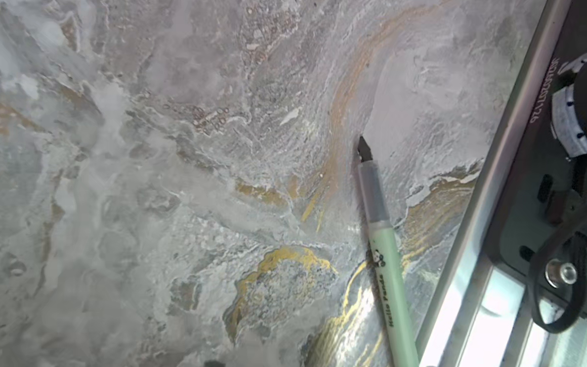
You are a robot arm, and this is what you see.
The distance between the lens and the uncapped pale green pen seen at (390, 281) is 14.7 cm.
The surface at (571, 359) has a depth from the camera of 15.3 cm.
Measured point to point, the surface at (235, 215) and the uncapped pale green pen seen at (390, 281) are 7.6 cm apart.
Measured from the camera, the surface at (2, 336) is 13.7 cm away.
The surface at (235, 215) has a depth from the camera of 15.4 cm.
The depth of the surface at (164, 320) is 14.3 cm.
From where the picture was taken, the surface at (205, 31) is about 17.1 cm away.
